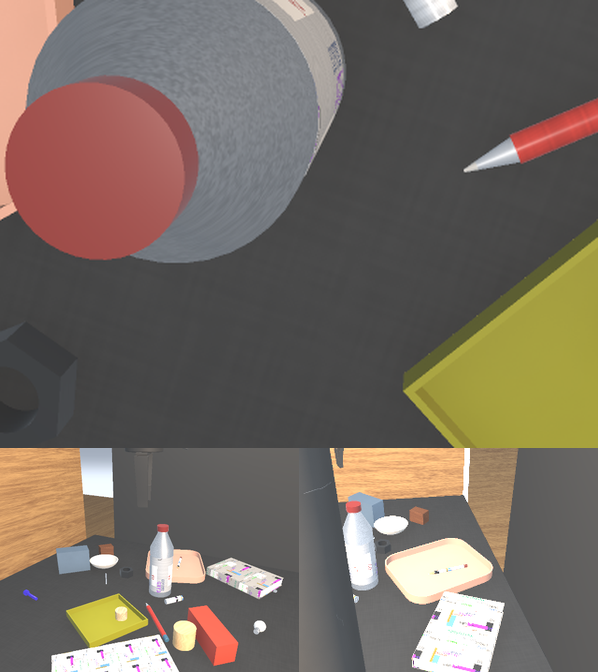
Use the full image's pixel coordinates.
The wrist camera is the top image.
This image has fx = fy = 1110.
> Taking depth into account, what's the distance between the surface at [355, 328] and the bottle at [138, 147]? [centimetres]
21.9 cm.
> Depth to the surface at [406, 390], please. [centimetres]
38.1 cm.
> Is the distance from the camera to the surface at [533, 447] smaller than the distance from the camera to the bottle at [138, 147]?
Nope.
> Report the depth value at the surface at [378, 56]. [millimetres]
374 mm.
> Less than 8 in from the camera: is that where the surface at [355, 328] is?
Nope.
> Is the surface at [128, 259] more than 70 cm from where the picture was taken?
Nope.
